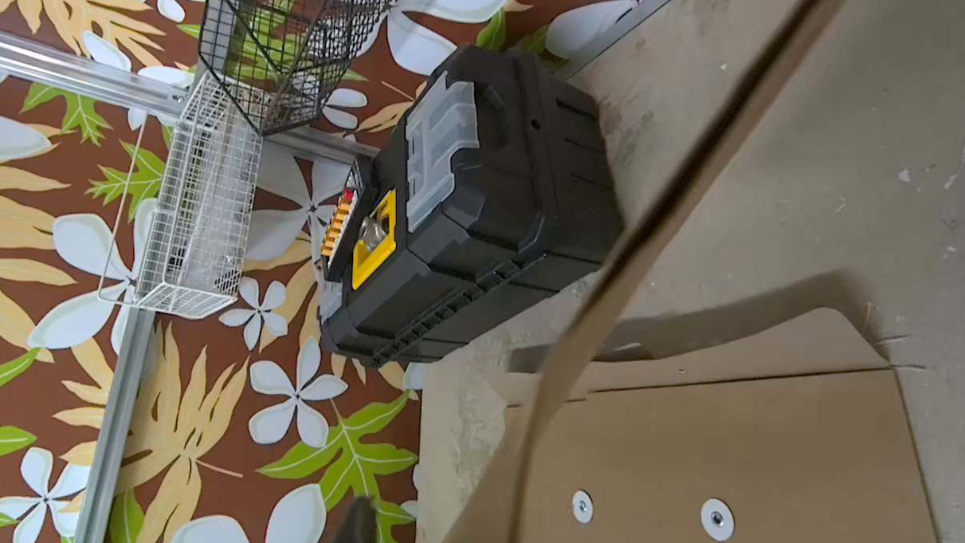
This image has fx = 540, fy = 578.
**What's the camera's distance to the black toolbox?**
0.439 meters

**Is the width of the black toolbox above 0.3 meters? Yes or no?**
no

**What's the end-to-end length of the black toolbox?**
0.412 meters

